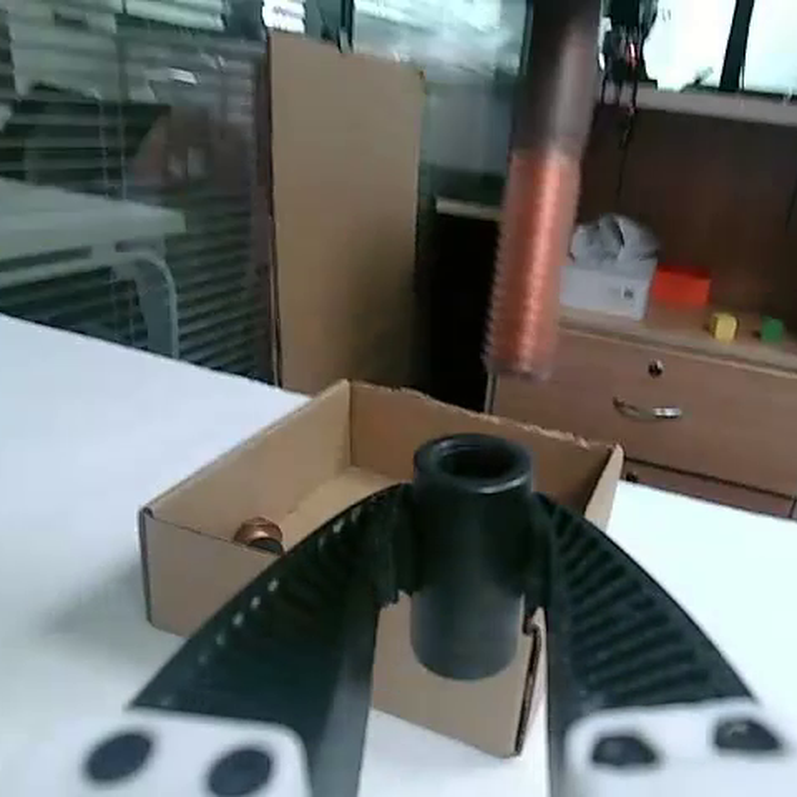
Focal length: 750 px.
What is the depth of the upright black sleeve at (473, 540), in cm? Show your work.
Real size ~ 4.3 cm
Edges: (469, 681), (477, 434)
Apparent size = sqrt((477 - 469)**2 + (681 - 434)**2) = 247 px
Depth = focal length * real size / apparent size = 750 * 4.3 / 247 = 13.1 cm
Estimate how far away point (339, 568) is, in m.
0.108
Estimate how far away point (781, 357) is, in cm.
108.9
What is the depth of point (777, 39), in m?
1.774
